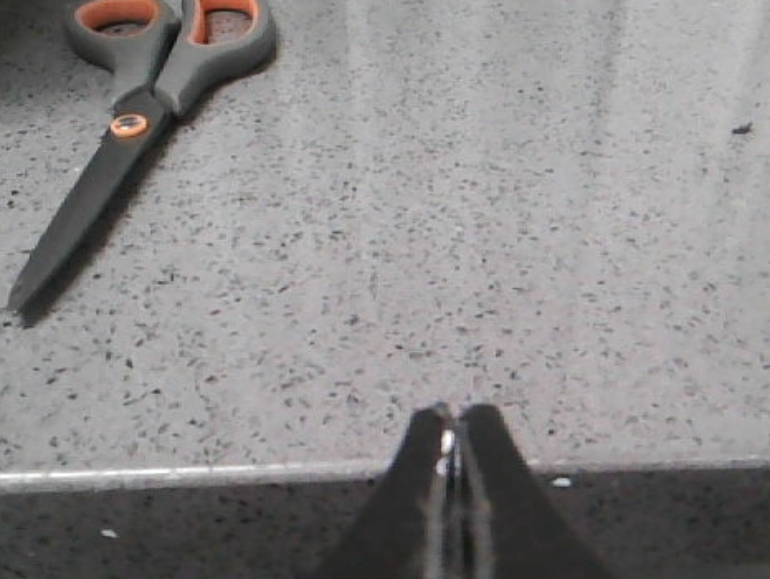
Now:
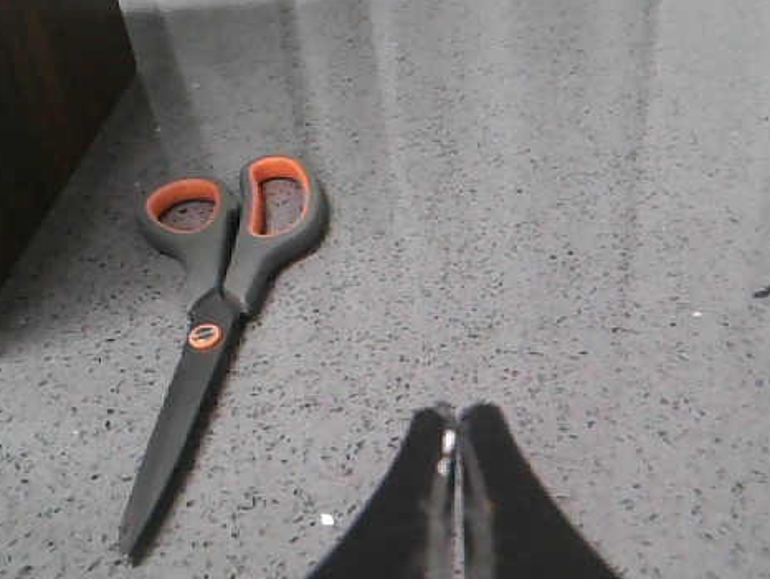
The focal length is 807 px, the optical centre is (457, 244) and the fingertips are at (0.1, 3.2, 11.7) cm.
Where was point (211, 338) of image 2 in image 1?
[135, 127]
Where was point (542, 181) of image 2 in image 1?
[513, 30]
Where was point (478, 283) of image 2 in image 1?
[438, 108]
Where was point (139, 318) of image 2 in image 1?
[58, 116]
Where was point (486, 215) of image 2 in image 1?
[451, 54]
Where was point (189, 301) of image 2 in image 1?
[114, 98]
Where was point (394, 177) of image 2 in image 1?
[353, 17]
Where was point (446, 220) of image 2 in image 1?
[408, 55]
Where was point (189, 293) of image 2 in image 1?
[115, 92]
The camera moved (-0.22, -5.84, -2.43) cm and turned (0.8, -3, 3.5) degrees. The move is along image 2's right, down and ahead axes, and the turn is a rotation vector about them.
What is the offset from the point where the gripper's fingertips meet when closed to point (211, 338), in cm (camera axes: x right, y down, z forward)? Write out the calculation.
Match in image 1: (135, 127)
Lens distortion: small
Without the rotation = (135, 127) rotated by (-0.8, 3, -3.5) degrees = (178, 159)
Parallax in y = 159 − 338 = -179 px
Pixels from centre = 159 − 244 = -85 px
Depth = (focal length × move down − pixels from centre × move ahead) ÷ parallax = (807 × (-5.84) − (-85) × (-2.43)) ÷ (-179) = (-4712.88 − 206.55) ÷ (-179) = -4919.43 ÷ (-179) = 27.5 cm
Right of the camera = (x − centre x) × depth ÷ focal length = (211 − 457) × 27.5 ÷ 807 = -8.4 cm
Down from the camera = (y − centre y) × depth ÷ focal length = (338 − 244) × 27.5 ÷ 807 = 3.2 cm
From the fingertips = (right, down, depth) − fingertips = (-8.4, 3.2, 27.5) − (0.1, 3.2, 11.7) = (-8.5, 0.0, 15.8) cm
Between the fingers? no
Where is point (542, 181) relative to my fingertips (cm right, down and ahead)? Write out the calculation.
Match in image 1: (513, 30)
Lens distortion: small
Without the rotation = (513, 30) rotated by (-0.8, 3, -3.5) degrees = (542, 37)
Parallax in y = 37 − 181 = -144 px
Pixels from centre = 37 − 244 = -207 px
Depth = (focal length × move down − pixels from centre × move ahead) ÷ parallax = (807 × (-5.84) − (-207) × (-2.43)) ÷ (-144) = (-4712.88 − 503.01) ÷ (-144) = -5215.89 ÷ (-144) = 36.2 cm
Right of the camera = (x − centre x) × depth ÷ focal length = (542 − 457) × 36.2 ÷ 807 = 3.8 cm
Down from the camera = (y − centre y) × depth ÷ focal length = (181 − 244) × 36.2 ÷ 807 = -2.8 cm
From the fingertips = (right, down, depth) − fingertips = (3.8, -2.8, 36.2) − (0.1, 3.2, 11.7) = (3.7, -6.0, 24.5) cm
Between the fingers? no
